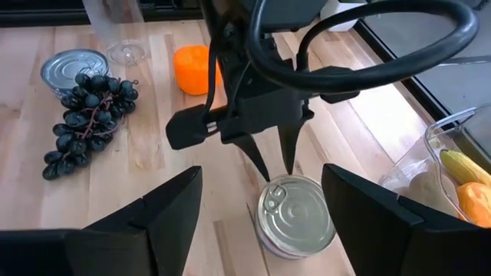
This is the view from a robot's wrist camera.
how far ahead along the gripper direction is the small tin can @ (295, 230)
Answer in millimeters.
around 103 millimeters

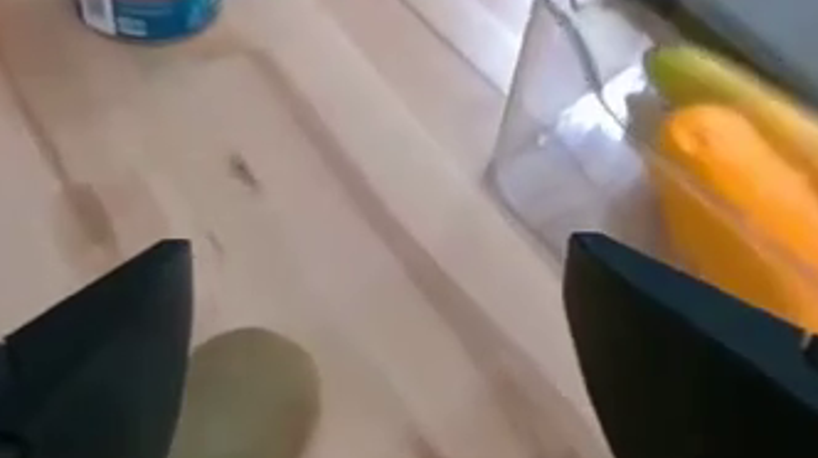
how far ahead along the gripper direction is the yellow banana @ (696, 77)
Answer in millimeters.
around 280 millimeters

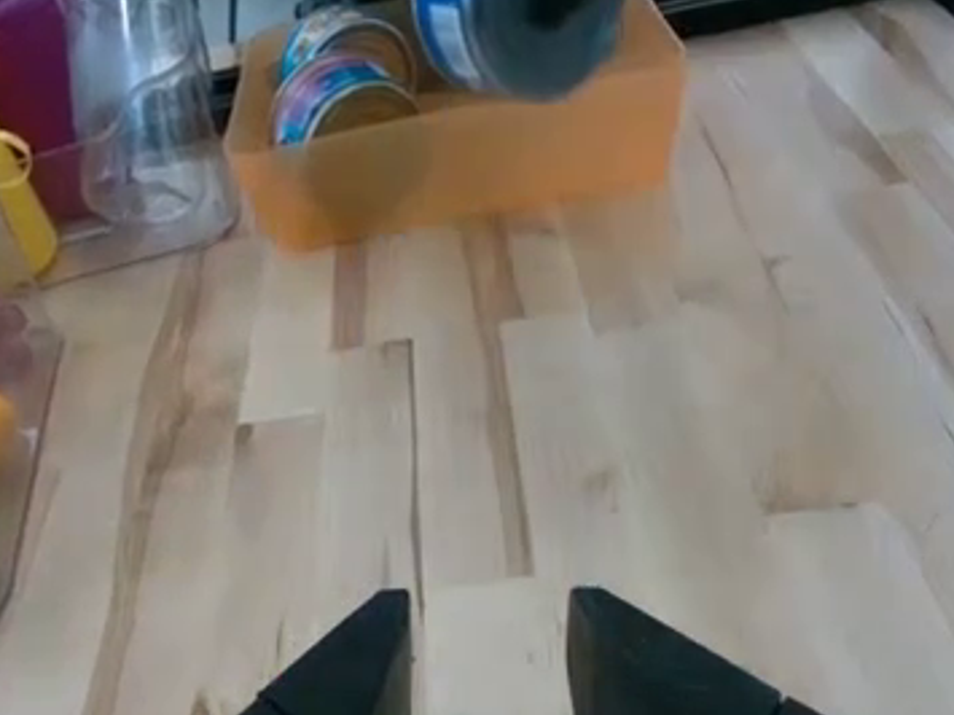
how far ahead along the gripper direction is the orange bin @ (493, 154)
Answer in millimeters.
around 407 millimeters

